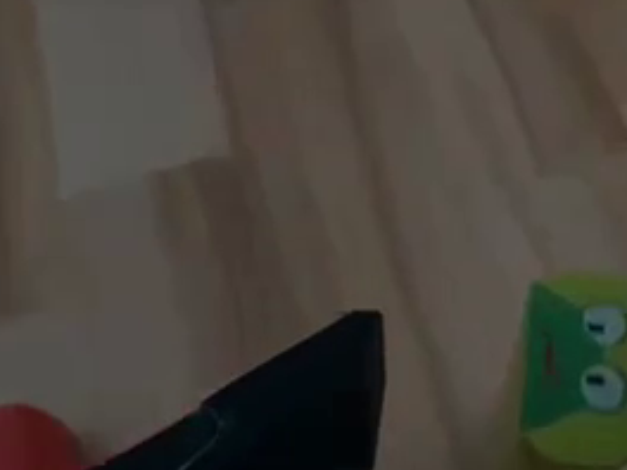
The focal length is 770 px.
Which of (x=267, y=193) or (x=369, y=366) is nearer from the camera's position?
(x=369, y=366)

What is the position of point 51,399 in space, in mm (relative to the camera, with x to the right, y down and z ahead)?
(-53, 35, 180)

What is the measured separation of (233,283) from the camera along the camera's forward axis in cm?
18.4

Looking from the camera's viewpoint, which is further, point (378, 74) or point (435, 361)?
point (378, 74)

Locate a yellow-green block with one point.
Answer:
(583, 385)

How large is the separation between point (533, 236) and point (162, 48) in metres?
0.11

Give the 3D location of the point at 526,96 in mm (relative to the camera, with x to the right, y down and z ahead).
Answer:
(55, -36, 193)

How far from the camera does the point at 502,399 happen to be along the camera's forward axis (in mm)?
162

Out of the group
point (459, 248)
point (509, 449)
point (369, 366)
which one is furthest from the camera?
point (459, 248)

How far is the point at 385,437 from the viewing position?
16.3 cm

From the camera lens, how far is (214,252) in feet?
0.62

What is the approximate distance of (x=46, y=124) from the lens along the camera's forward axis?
21.1cm

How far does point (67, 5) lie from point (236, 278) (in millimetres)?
97

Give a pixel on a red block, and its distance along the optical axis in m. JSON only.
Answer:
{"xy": [13, 452], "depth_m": 0.156}

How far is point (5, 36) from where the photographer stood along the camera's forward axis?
22.6 cm

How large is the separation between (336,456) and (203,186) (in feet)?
0.39

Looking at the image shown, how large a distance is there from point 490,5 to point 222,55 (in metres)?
0.07

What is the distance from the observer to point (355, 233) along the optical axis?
0.18 meters

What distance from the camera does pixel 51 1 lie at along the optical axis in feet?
0.75
